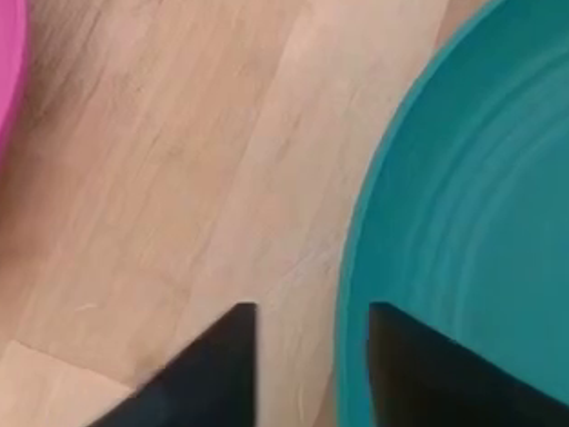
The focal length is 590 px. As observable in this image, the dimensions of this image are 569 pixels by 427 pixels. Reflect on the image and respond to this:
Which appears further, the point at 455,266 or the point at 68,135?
the point at 68,135

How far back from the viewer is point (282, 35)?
0.646 feet

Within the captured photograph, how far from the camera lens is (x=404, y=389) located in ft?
0.283

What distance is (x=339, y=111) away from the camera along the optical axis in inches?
7.38

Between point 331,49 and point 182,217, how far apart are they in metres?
0.073

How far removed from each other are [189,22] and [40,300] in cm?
10.3

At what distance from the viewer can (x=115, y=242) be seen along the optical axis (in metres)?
0.176

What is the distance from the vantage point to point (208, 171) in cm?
18.3

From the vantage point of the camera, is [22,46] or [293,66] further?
[293,66]

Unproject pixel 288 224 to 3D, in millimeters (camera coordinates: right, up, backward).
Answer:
(1, -3, -176)

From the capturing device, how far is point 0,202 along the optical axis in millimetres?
182

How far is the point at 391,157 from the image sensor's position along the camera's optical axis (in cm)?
15.1

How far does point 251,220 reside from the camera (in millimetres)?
177

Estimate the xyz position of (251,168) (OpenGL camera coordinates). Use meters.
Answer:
(-0.010, 0.014, -0.182)

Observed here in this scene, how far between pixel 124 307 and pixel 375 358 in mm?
93

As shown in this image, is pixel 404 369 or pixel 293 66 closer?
pixel 404 369

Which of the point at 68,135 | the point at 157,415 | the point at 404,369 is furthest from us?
the point at 68,135

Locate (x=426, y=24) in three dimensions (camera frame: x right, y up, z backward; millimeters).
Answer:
(46, 61, -196)

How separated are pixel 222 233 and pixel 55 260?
0.169 feet

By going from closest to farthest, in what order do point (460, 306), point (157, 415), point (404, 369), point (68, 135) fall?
point (157, 415), point (404, 369), point (460, 306), point (68, 135)

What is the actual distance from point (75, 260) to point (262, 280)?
0.057m

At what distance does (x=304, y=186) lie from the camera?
0.180 m

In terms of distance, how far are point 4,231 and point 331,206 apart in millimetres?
101
